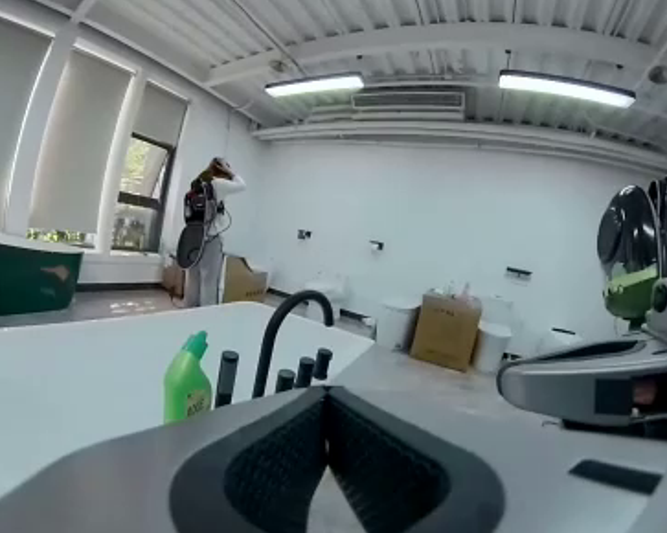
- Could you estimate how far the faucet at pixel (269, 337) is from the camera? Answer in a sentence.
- The faucet at pixel (269, 337) is at a depth of 1.7 feet.
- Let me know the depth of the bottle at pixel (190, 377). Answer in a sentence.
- Along the camera's viewing axis, the bottle at pixel (190, 377) is 1.1 feet out.
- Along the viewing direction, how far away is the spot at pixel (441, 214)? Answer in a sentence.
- The camera is separated from the spot at pixel (441, 214) by 10.6 feet.
